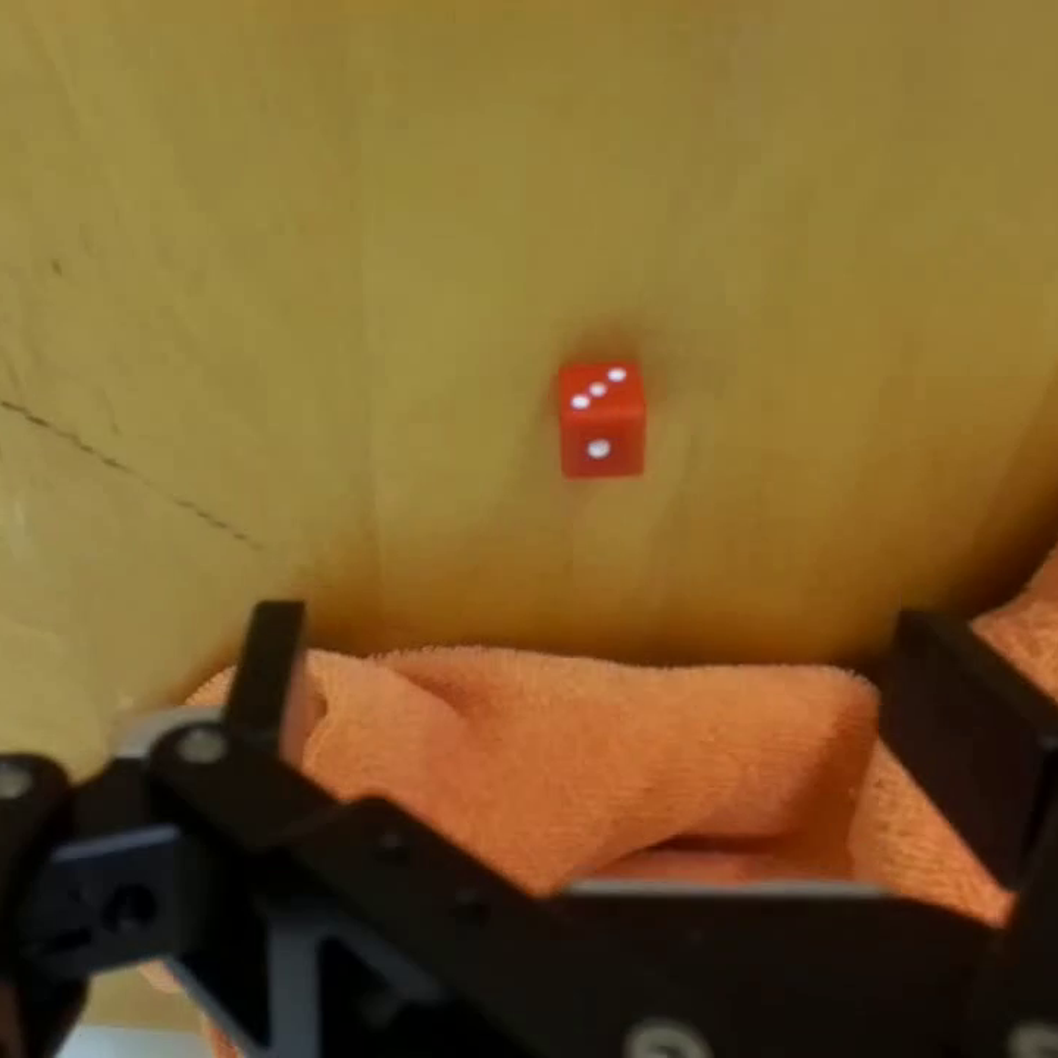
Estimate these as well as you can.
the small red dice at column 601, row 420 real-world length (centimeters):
2.3
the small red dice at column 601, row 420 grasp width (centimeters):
1.6
